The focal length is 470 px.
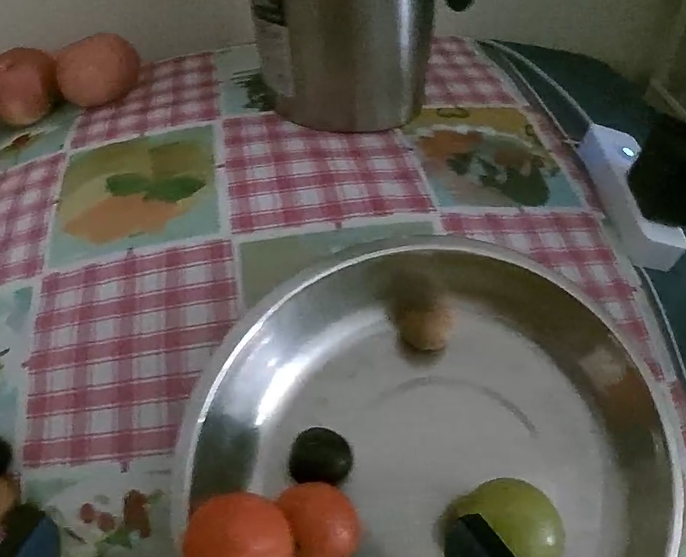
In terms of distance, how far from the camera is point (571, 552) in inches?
6.72

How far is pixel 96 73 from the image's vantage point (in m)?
0.318

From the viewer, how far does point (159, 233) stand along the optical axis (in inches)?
10.23

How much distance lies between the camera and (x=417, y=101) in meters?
0.328

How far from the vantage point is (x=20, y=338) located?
0.218 metres

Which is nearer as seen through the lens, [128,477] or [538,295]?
[128,477]

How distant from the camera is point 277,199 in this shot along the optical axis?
0.276 meters

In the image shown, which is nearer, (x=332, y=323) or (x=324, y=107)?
(x=332, y=323)

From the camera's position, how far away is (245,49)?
1.300 feet

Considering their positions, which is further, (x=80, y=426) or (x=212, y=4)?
(x=212, y=4)

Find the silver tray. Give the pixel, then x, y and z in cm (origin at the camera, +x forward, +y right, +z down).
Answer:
(622, 355), at (19.9, 14.1, 2.8)

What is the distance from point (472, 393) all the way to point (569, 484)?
0.067 meters

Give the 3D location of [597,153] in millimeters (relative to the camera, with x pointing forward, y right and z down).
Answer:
(307, 194, -104)

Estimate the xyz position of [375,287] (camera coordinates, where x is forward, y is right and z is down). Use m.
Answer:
(0.223, 0.016, 0.004)

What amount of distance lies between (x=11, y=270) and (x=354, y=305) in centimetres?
21.8

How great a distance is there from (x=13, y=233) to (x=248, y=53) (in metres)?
0.260

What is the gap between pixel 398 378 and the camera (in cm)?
21.6

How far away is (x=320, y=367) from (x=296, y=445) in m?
0.045
